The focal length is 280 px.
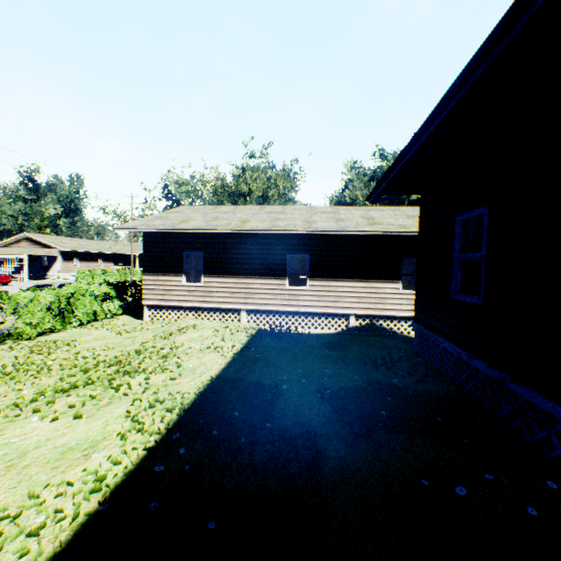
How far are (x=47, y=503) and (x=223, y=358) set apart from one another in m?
4.17

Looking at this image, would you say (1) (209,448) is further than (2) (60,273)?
No

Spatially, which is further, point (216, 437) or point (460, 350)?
point (460, 350)

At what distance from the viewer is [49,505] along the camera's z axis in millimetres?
2549

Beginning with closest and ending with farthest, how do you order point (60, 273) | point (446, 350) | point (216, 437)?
point (216, 437), point (446, 350), point (60, 273)

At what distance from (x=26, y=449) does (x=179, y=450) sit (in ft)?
5.82

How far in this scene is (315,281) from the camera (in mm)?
12773

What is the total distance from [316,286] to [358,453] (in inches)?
378

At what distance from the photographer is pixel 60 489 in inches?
107

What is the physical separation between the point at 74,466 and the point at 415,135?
19.6 feet

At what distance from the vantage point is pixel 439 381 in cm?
559

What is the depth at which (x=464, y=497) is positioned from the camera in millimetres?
2760

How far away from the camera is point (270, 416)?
157 inches

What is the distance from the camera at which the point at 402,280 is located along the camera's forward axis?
71.8ft

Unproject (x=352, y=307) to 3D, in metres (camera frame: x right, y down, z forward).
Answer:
(3.25, 1.20, 12.62)

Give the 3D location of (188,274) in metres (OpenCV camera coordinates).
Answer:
(-6.01, -0.37, 18.41)

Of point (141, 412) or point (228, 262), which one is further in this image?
point (228, 262)

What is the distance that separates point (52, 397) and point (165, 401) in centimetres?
189

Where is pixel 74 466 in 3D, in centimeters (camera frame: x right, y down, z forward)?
(-223, 201, 303)

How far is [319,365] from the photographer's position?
6301 mm

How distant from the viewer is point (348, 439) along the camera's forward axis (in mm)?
3637

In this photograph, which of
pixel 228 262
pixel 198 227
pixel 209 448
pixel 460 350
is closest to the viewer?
pixel 209 448

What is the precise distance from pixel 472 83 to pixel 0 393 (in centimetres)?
899
